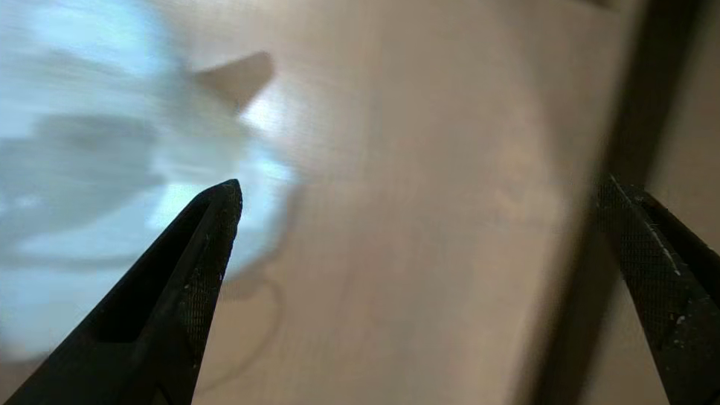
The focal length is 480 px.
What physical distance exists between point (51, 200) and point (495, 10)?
0.324 meters

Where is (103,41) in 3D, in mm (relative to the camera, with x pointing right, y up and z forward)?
(-132, 83, 253)

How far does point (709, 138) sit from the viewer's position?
33.7 cm

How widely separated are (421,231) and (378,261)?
1.73 inches

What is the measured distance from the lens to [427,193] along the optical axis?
1.252ft

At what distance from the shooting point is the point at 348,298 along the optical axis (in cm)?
37.3

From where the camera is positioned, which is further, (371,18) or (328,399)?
(328,399)

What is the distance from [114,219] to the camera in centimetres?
27.8

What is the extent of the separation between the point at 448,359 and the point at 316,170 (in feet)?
0.725

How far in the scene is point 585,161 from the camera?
17.00 inches

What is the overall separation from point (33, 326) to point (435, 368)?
1.002ft

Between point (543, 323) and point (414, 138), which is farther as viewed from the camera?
point (543, 323)

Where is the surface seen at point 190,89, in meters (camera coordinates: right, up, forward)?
(-0.099, 0.066, 0.285)

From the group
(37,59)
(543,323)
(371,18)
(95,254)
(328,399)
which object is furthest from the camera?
(543,323)

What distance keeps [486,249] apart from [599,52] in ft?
0.636

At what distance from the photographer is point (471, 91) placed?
14.80 inches

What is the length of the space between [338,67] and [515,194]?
200mm

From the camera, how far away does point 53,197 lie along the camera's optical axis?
0.854ft

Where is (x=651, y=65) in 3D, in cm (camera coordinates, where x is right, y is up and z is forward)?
(23.8, 11.3, 38.1)

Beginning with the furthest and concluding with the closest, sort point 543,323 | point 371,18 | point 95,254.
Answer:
1. point 543,323
2. point 371,18
3. point 95,254

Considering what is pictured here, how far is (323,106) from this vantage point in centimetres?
32.5

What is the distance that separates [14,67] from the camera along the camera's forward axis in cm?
23.4

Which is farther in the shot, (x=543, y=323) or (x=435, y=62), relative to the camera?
(x=543, y=323)
